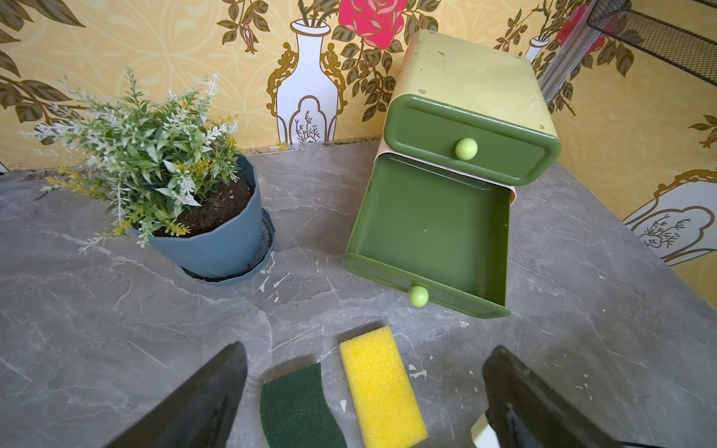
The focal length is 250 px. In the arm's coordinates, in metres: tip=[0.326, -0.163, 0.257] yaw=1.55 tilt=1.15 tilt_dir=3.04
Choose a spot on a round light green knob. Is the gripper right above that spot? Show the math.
Round light green knob: pixel (466, 146)
Spot straight below the gripper: (325, 406)
Error right in the image ≈ 0.132 m
Error up in the image ≈ 0.217 m
Image right, in the arm's axes = (cos(yaw), sin(yaw)) = (cos(1.55), sin(1.55)) = (0.021, 1.000)
Image up, in the arm's axes = (-sin(yaw), cos(yaw)) = (-1.000, 0.021)
Move = error right × image right + error up × image up = 0.132 × (0.021, 1.000) + 0.217 × (-1.000, 0.021) = (-0.214, 0.137) m
Goal = tip + move = (0.326, -0.163) + (-0.214, 0.137) = (0.112, -0.026) m
Distance to move = √((-0.214)² + 0.137²) = 0.254 m
Lined up (within 0.02 m)? 0.254 ≥ 0.02, so no
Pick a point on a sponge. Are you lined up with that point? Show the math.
Sponge: pixel (389, 417)
Spot straight below the gripper: (325, 406)
Error right in the image ≈ 0.071 m
Error up in the image ≈ -0.009 m
Image right, in the arm's axes = (cos(yaw), sin(yaw)) = (cos(1.55), sin(1.55)) = (0.021, 1.000)
Image up, in the arm's axes = (-sin(yaw), cos(yaw)) = (-1.000, 0.021)
Move = error right × image right + error up × image up = 0.071 × (0.021, 1.000) + (-0.009) × (-1.000, 0.021) = (0.010, 0.071) m
Goal = tip + move = (0.326, -0.163) + (0.010, 0.071) = (0.336, -0.092) m
Distance to move = √(0.010² + 0.071²) = 0.072 m
Lined up (within 0.02 m)? 0.072 ≥ 0.02, so no
